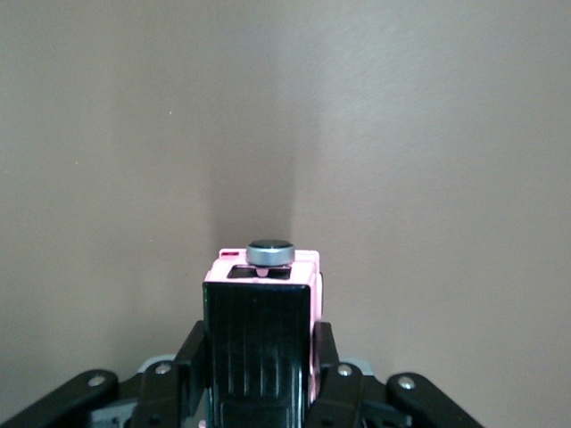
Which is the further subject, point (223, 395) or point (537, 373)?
point (537, 373)

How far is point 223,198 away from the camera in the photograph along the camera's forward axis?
0.23m

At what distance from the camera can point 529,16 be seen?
23.1cm

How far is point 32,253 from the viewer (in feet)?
0.77

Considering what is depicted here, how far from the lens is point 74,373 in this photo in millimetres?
240

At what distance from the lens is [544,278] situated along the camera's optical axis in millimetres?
242

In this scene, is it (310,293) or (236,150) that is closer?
(310,293)

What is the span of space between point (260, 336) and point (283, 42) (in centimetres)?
19.1

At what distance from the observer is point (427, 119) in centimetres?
23.4

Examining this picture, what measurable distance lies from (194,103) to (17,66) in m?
0.12

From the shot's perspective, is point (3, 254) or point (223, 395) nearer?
point (223, 395)

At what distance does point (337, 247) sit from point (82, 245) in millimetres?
175

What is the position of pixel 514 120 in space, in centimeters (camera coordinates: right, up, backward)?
(15.6, 6.5, -23.5)

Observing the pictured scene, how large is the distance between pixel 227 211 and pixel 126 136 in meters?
0.09

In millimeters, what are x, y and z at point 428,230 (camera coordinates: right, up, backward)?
(98, -11, -239)

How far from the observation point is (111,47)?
0.23 metres

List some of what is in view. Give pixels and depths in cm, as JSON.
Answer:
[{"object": "jeep", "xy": [263, 308], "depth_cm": 12.7}]

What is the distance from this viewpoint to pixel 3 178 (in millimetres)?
232
